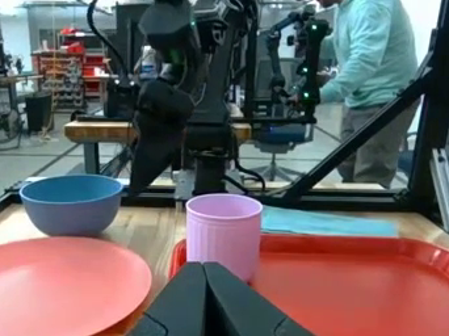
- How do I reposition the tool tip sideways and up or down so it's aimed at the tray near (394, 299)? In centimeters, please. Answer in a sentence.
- Correction is 24.3cm to the right and 20.1cm down.
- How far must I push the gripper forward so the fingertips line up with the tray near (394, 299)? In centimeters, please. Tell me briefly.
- Looks like 31.7cm.
